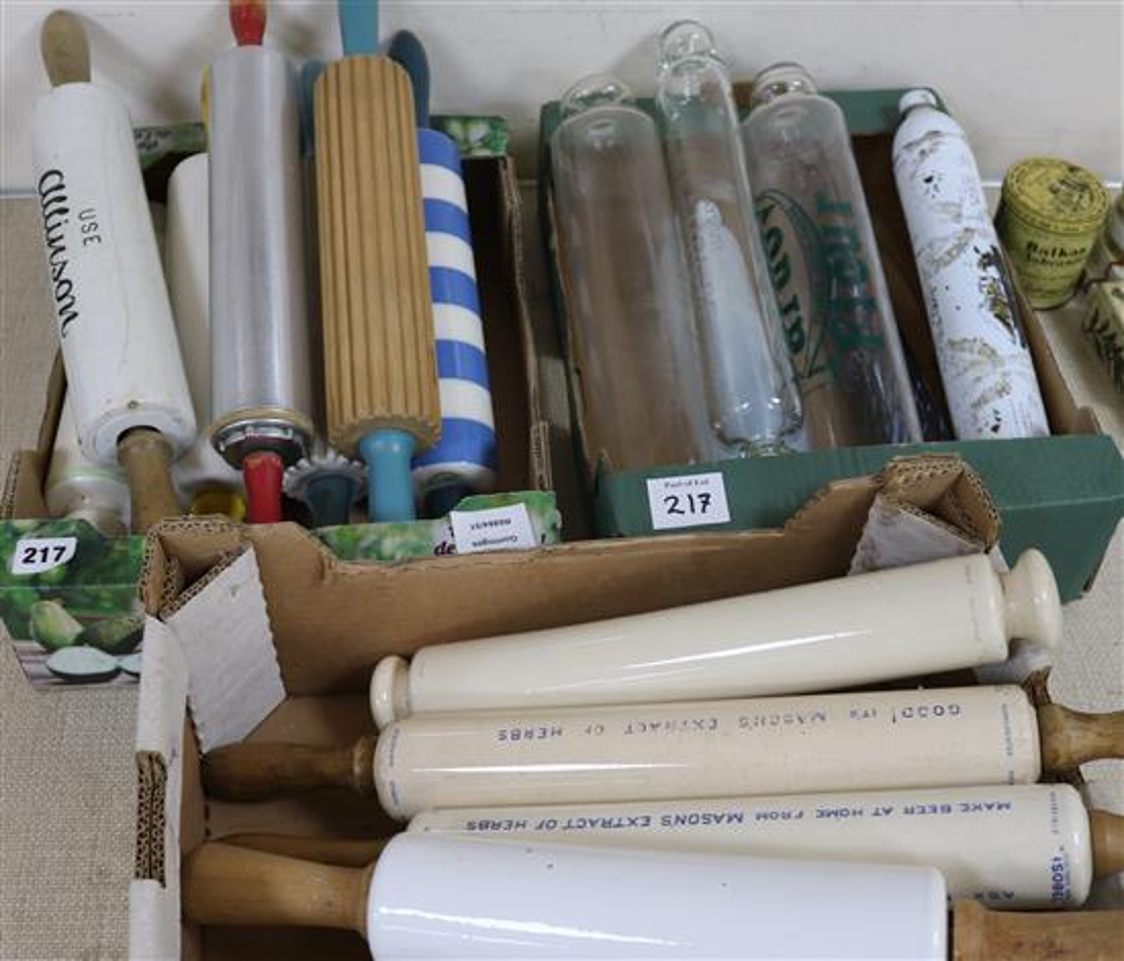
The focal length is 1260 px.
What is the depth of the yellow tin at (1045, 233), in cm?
98.6
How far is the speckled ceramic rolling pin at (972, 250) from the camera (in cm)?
90.5
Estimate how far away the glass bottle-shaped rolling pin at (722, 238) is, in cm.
90.4
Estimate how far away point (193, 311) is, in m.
0.88
